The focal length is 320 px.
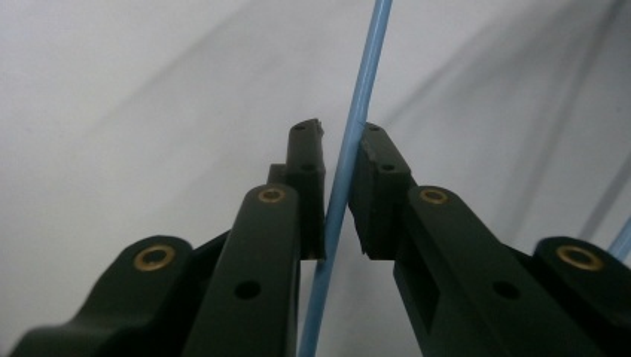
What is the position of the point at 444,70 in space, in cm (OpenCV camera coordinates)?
(5.8, -4.9, 14.6)

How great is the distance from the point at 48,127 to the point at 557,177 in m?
0.218

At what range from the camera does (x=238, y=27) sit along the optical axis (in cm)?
15.6

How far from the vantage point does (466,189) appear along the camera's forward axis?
0.426 feet

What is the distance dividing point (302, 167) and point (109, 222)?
3.60 inches

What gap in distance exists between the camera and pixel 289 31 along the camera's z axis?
154 millimetres

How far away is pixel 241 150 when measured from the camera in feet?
0.448

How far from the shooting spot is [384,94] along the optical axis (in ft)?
0.469

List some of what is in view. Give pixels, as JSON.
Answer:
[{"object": "wire", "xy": [368, 67]}]

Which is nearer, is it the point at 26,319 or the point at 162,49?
the point at 26,319

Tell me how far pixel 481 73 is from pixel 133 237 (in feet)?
0.538

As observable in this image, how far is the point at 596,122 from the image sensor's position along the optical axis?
13.7 cm

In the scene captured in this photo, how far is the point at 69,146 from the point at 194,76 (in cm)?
6.1

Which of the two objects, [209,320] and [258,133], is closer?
[209,320]

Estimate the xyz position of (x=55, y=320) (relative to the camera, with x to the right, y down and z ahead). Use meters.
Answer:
(-0.096, 0.052, 0.118)

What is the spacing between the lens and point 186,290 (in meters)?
0.060

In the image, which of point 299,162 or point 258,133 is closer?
point 299,162

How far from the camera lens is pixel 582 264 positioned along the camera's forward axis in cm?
6.1
